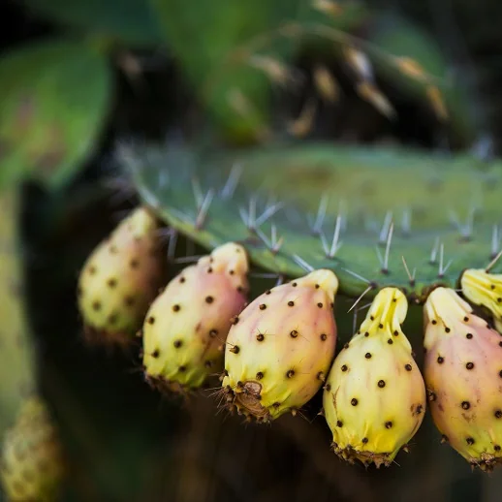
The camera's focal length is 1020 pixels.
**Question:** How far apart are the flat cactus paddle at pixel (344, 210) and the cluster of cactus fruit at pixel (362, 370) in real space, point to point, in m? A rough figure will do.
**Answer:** 0.18 meters

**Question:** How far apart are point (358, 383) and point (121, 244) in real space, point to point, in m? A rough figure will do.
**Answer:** 0.16 meters

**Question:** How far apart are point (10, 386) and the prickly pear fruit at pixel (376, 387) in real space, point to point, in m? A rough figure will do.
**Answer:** 0.22 meters

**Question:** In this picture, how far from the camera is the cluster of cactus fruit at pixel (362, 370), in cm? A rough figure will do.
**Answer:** 39 centimeters

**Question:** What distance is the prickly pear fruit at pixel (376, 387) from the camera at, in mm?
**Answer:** 385 millimeters

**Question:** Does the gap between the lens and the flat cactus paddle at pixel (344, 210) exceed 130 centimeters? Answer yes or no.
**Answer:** no

